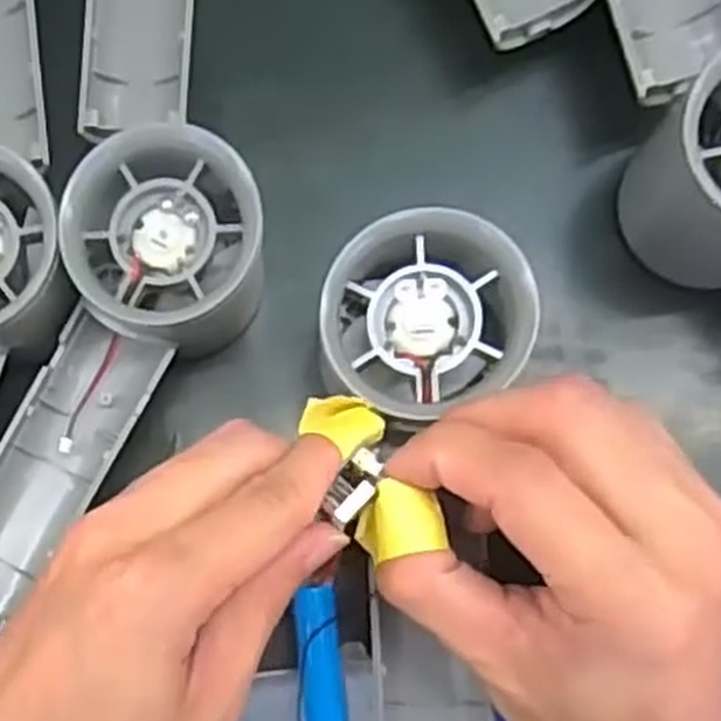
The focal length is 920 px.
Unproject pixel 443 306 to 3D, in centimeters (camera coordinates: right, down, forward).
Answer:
(2.1, -1.3, 27.8)

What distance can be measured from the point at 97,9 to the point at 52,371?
116 millimetres

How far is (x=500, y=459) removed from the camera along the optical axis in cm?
22.8

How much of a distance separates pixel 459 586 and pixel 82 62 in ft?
0.654

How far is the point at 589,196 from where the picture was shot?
1.115ft

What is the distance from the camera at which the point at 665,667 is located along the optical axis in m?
0.220

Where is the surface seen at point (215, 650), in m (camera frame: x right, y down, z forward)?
(-0.037, 0.075, 0.229)

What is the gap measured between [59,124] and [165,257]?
0.211ft

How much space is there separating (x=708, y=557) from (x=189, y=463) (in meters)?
0.123

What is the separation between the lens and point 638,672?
0.723ft

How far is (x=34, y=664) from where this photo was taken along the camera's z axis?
0.206m

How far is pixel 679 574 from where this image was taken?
0.220 meters

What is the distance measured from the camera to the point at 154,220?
10.90 inches

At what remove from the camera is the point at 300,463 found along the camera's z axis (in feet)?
0.781

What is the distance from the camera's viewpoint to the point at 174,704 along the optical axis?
211mm

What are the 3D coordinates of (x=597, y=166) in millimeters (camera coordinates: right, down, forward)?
(73, -60, 340)
